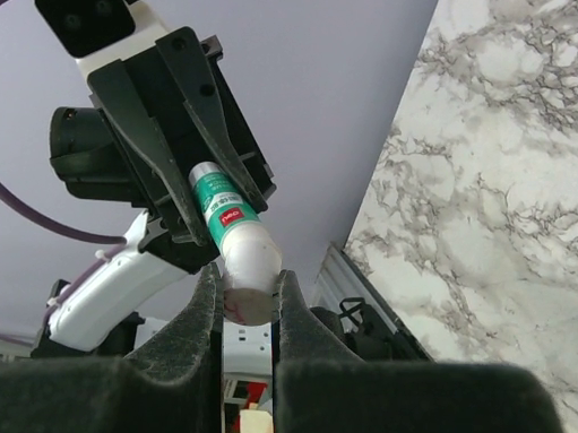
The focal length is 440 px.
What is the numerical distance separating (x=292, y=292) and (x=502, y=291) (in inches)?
16.25

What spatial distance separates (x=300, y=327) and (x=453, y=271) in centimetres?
48.6

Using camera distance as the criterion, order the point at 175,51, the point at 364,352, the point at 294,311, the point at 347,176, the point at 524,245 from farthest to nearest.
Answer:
the point at 347,176, the point at 364,352, the point at 524,245, the point at 175,51, the point at 294,311

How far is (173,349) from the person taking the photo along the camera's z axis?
0.262ft

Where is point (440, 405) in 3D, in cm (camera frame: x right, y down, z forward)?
(1.1, 1.3, 3.1)

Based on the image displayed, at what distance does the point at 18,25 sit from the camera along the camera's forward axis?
0.602m

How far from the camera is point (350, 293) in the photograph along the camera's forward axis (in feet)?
2.463

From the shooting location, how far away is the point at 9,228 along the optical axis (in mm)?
699

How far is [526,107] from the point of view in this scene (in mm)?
483

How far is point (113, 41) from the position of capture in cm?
25.1

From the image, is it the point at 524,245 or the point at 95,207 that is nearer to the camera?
the point at 524,245

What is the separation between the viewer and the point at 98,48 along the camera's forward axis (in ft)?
0.818

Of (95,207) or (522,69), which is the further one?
(95,207)

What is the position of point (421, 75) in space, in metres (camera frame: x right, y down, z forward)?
(0.206, -0.220, 0.695)

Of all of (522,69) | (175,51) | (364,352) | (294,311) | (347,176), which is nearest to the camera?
(294,311)

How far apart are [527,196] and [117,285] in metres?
0.419

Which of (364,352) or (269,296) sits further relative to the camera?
(364,352)

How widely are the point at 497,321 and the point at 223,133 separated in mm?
382

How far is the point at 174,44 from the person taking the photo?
0.233 meters

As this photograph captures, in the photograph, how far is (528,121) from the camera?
0.475m

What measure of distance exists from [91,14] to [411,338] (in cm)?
51.4

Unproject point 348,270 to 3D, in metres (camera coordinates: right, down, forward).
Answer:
(0.103, 0.094, 0.771)

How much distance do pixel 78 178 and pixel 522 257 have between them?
414 mm
